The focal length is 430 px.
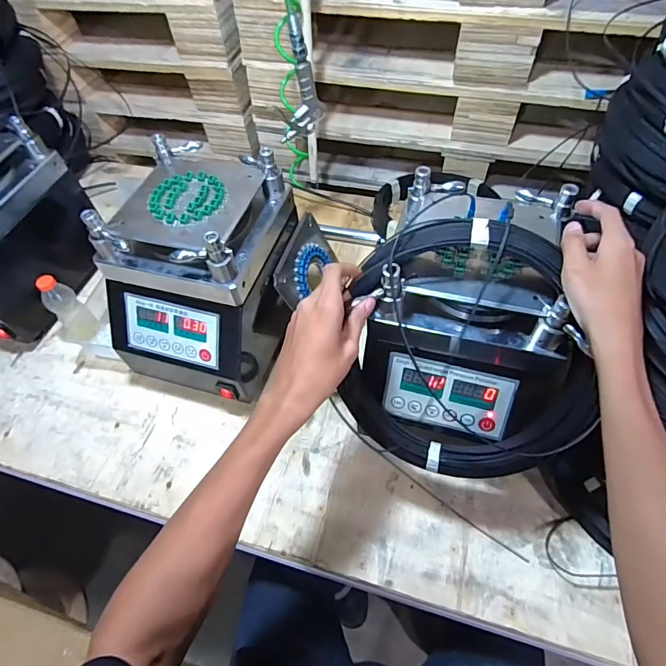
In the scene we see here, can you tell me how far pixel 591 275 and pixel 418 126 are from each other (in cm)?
70.0

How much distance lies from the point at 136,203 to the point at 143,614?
500mm

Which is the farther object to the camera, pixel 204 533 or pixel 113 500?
pixel 113 500

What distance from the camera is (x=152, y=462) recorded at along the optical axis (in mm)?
673

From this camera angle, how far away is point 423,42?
97.0 centimetres

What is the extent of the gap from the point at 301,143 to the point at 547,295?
804mm

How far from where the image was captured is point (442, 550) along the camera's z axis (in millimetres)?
575

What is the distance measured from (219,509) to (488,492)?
1.314 ft

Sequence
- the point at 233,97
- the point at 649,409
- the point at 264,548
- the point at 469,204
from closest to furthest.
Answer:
the point at 649,409 → the point at 469,204 → the point at 264,548 → the point at 233,97

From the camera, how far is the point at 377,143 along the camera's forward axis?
994 mm

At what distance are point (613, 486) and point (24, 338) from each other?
3.038ft

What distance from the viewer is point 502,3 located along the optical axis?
28.49 inches

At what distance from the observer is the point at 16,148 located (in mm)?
720

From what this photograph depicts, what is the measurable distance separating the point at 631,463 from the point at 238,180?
22.02 inches

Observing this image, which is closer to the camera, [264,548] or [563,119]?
[264,548]

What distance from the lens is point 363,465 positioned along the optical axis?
2.123 ft

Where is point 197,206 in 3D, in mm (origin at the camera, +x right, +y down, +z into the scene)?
(-183, -171, 581)

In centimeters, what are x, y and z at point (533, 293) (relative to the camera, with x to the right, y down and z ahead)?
(21.5, -4.2, 46.3)

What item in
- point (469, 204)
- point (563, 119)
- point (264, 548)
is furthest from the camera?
point (563, 119)

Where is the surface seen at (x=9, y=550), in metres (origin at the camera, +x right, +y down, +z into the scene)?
(-1.032, 0.696, 1.379)

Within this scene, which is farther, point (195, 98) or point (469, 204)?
point (195, 98)

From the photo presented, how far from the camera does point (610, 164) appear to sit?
63.9 cm

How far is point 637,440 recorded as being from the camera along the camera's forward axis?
0.347 m
